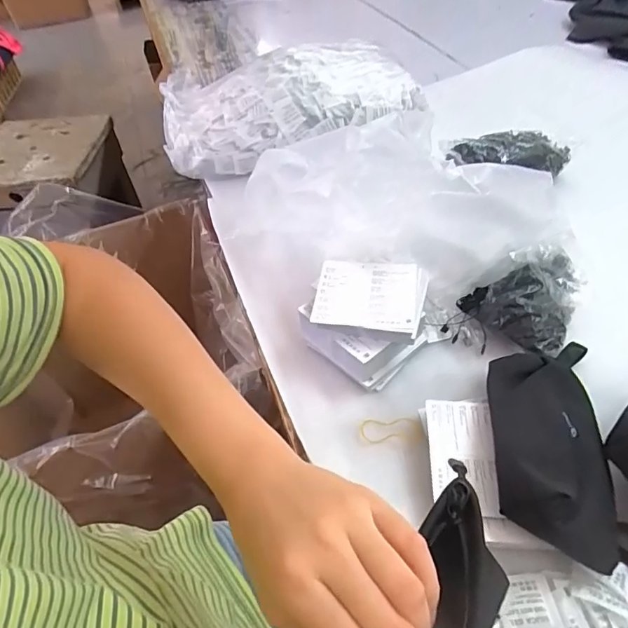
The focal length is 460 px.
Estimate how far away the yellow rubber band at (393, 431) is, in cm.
43.3
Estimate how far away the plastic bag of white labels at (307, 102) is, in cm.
80.2
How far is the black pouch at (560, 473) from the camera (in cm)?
38.1
